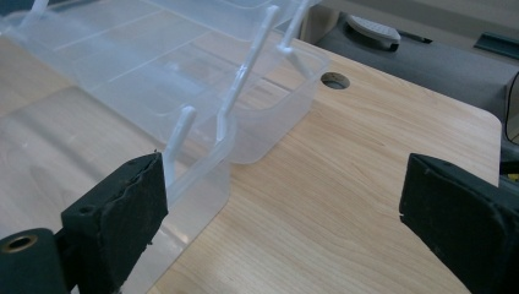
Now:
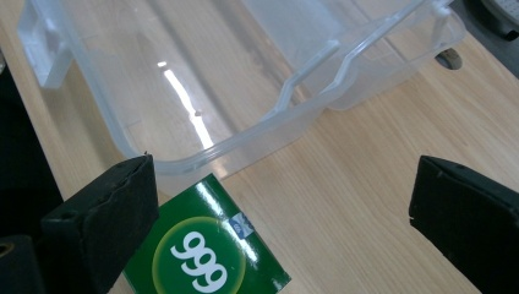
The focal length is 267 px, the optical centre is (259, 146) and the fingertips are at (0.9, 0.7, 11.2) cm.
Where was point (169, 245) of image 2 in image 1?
out of view
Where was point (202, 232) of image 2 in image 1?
out of view
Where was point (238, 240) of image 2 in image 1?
out of view
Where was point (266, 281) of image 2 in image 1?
out of view
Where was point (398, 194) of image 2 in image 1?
[343, 216]
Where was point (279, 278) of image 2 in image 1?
out of view
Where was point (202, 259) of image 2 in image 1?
out of view
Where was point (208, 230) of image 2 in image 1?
out of view
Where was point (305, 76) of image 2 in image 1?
[178, 147]
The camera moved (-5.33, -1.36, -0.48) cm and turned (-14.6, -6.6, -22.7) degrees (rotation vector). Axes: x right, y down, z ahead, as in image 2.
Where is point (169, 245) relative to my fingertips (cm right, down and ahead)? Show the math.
Same point in image 1: out of view, so can't triangulate
Estimated depth ≈ 15.8 cm
Right of the camera = (x − centre x) × depth / focal length = (169 − 259) × 15.8 / 267 = -5.3 cm
Down from the camera = (y − centre y) × depth / focal length = (245 − 146) × 15.8 / 267 = 5.9 cm
From the fingertips = (right, down, depth) − fingertips = (-5.3, 5.9, 15.8) − (0.9, 0.7, 11.2) = (-6.2, 5.2, 4.6) cm
Between the fingers? no
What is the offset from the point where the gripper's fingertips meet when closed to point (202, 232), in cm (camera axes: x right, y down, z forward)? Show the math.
Same point in image 1: out of view, so can't triangulate
Estimated depth ≈ 16.4 cm
Right of the camera = (x − centre x) × depth / focal length = (202 − 259) × 16.4 / 267 = -3.5 cm
Down from the camera = (y − centre y) × depth / focal length = (232 − 146) × 16.4 / 267 = 5.3 cm
From the fingertips = (right, down, depth) − fingertips = (-3.5, 5.3, 16.4) − (0.9, 0.7, 11.2) = (-4.4, 4.6, 5.2) cm
Between the fingers? no
